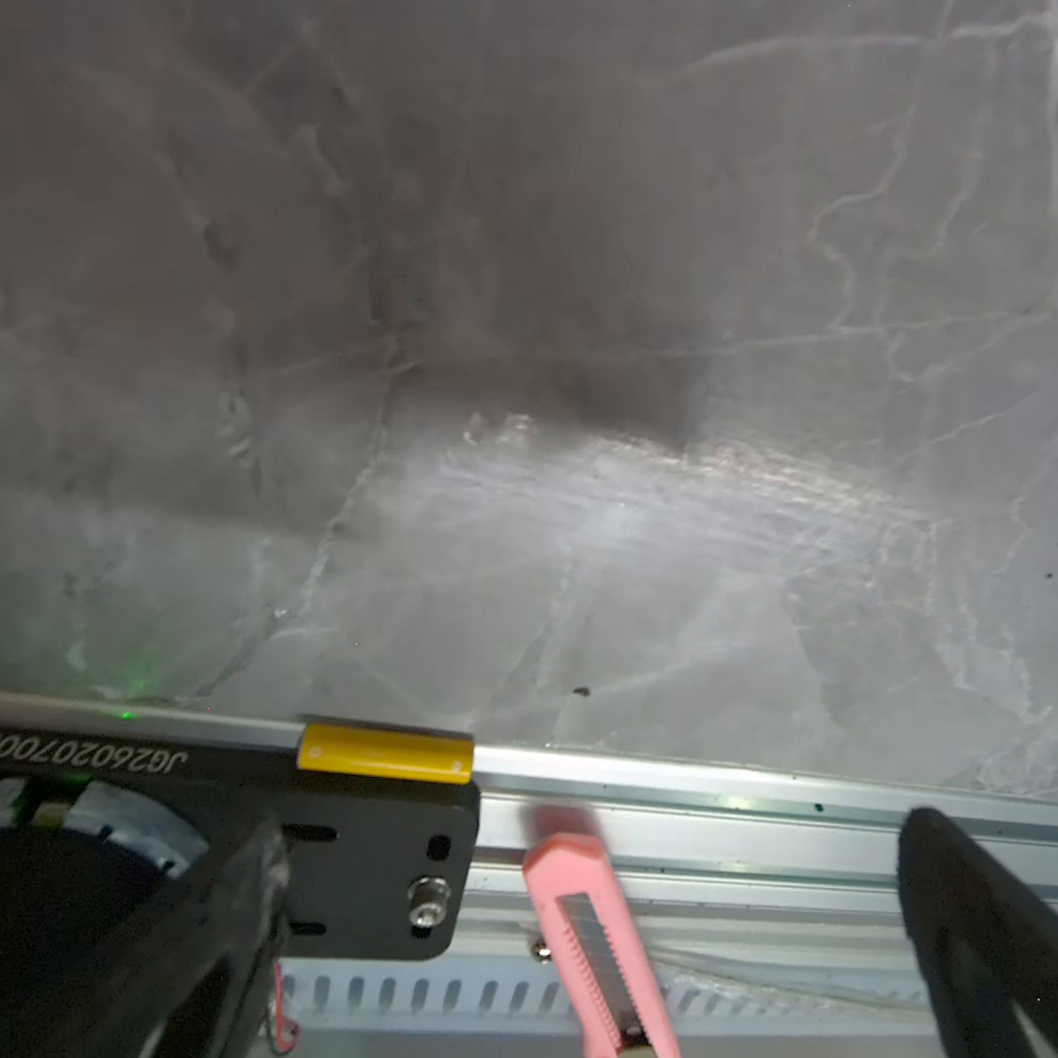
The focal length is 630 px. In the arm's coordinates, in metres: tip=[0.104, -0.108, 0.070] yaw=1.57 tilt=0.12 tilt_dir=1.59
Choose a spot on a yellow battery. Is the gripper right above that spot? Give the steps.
Yellow battery: at (358, 751)
Going straight down, the gripper lands at: (556, 590)
Gap right in the picture ≈ -0.052 m
Gap up in the picture ≈ -0.040 m
Picture right, in the arm's axes = (cos(yaw), sin(yaw)) = (cos(1.57), sin(1.57)) = (0.001, 1.000)
Picture up, in the arm's axes = (-sin(yaw), cos(yaw)) = (-1.000, 0.001)
Move = gap right · picture right + gap up · picture up = -0.052 · (0.001, 1.000) + (-0.040) · (-1.000, 0.001) = (0.040, -0.052) m
Target = tip + move = (0.104, -0.108) + (0.040, -0.052) = (0.144, -0.160) m
Length of the move = √(0.040² + (-0.052)²) = 0.066 m
Lined up (within 0.02 m)? 0.066 ≥ 0.02, so no
